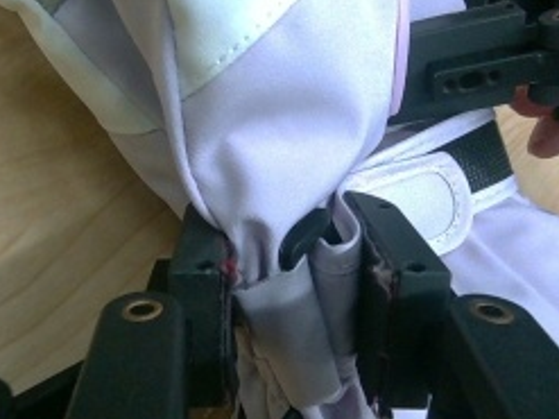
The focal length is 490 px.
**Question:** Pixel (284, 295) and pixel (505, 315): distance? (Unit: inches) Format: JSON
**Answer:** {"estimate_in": 1.4}

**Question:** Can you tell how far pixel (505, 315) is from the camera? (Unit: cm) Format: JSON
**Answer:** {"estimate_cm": 7.3}

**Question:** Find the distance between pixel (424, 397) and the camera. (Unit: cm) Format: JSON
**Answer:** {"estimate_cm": 8.3}

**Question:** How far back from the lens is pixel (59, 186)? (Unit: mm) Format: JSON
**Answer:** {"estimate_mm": 128}

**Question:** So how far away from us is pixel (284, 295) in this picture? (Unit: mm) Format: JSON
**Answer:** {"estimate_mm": 88}

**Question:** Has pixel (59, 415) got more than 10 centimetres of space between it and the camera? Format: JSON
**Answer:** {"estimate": false}

